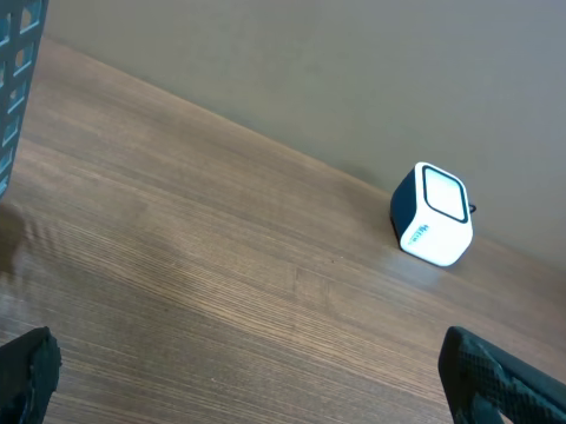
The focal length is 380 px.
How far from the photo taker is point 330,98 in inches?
23.87

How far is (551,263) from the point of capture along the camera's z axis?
2.527 feet

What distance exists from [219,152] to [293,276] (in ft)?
0.717

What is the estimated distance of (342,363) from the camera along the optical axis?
33.3 centimetres

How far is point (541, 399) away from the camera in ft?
0.216

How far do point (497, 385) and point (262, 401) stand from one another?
0.226 m

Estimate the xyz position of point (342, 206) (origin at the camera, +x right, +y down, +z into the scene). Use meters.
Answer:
(0.084, -0.007, 0.560)

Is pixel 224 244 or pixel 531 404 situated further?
pixel 224 244

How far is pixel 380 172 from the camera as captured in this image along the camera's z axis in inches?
26.63

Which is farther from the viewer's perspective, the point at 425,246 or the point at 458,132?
the point at 458,132

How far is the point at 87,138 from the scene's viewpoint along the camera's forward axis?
407mm

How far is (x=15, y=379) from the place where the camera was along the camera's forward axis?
74 millimetres

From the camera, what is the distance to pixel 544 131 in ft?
2.048

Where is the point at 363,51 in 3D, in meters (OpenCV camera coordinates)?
(0.116, -0.233, 0.565)

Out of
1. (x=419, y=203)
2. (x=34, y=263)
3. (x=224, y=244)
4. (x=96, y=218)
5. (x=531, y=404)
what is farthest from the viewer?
(x=419, y=203)

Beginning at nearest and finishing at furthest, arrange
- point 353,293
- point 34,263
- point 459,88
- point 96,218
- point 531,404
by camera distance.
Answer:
point 531,404 → point 34,263 → point 96,218 → point 353,293 → point 459,88

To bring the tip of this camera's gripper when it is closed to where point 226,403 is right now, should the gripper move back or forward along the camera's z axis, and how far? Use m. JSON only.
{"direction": "forward", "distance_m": 0.161}

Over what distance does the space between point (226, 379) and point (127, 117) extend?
0.361 meters

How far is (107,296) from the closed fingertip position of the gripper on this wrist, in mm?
217

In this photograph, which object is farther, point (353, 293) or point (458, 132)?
point (458, 132)

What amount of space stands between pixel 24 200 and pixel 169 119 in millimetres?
261

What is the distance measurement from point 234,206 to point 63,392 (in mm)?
261

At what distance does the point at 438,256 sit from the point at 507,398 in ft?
1.627

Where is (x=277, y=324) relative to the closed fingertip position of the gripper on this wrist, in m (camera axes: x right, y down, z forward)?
(0.004, 0.064, 0.237)

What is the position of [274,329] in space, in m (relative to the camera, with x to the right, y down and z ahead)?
(-0.008, 0.100, 0.326)

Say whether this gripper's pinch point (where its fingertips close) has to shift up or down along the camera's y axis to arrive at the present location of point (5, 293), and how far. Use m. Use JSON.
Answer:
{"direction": "down", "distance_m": 0.021}

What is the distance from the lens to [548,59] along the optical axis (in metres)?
0.564
